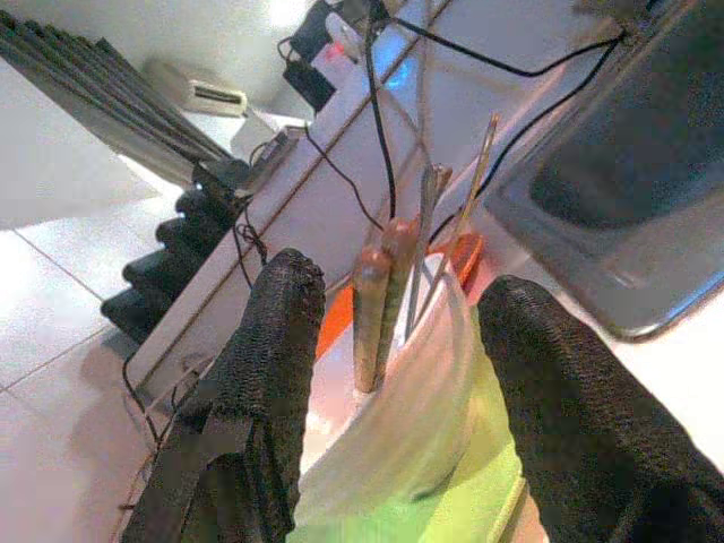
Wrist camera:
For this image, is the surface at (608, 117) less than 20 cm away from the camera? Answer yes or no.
no

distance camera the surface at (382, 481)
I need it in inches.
~7.1 in

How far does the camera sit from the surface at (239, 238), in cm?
~66.7 cm

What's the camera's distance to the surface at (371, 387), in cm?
~16.3 cm

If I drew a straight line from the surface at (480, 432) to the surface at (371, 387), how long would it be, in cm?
~7.6 cm

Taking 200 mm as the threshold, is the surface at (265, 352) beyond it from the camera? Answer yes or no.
no

